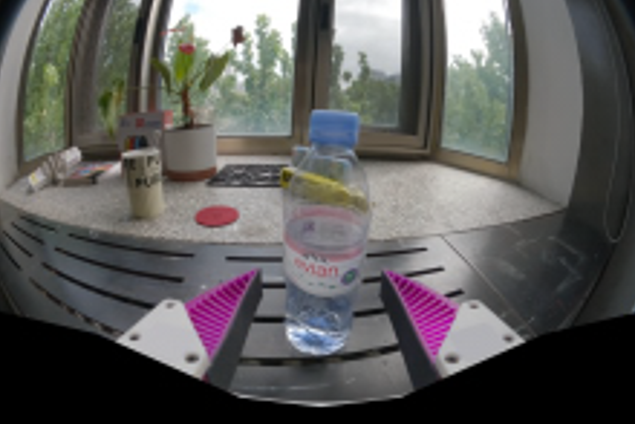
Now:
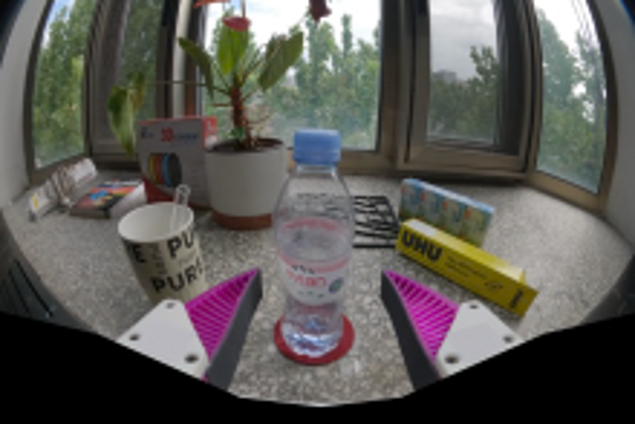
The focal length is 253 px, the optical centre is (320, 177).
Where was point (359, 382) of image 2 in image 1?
[235, 235]
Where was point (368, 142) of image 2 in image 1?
[285, 130]
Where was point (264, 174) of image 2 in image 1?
[200, 143]
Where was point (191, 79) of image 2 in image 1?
[155, 83]
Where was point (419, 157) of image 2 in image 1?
hidden
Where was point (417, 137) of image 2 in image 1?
hidden
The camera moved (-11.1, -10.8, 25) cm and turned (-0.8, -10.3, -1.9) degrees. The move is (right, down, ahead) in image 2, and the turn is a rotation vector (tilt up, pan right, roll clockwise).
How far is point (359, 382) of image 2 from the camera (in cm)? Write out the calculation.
Same point in image 1: (235, 235)
Lens distortion: too large to triangulate
Estimated depth: about 18.0 cm
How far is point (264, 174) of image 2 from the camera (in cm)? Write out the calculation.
Same point in image 1: (200, 143)
Lens distortion: too large to triangulate
Estimated depth: about 44.6 cm
